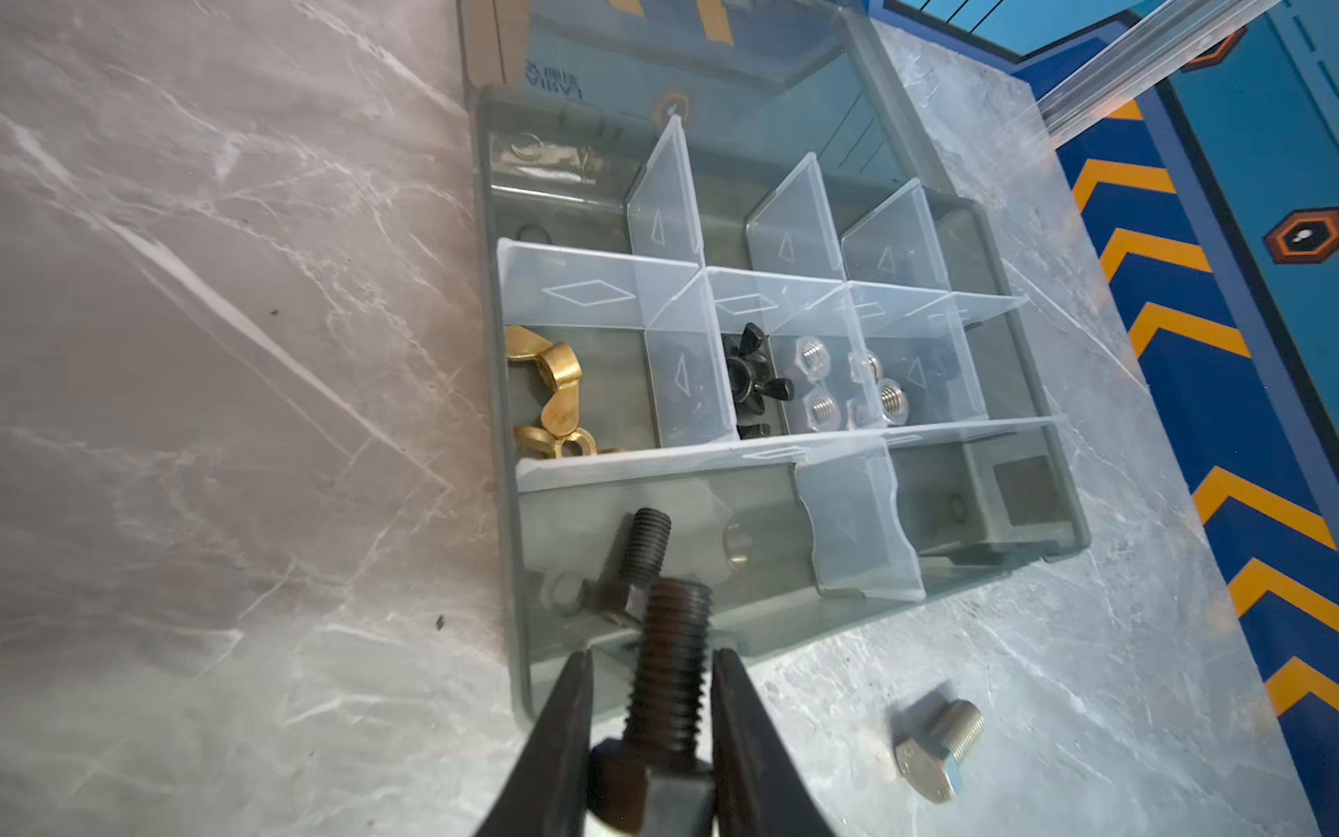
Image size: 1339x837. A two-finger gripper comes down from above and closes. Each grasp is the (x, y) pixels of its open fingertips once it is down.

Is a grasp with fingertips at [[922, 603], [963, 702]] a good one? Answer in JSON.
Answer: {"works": false, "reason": "finger_hits_object"}

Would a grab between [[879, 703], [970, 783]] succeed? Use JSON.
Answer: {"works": true}

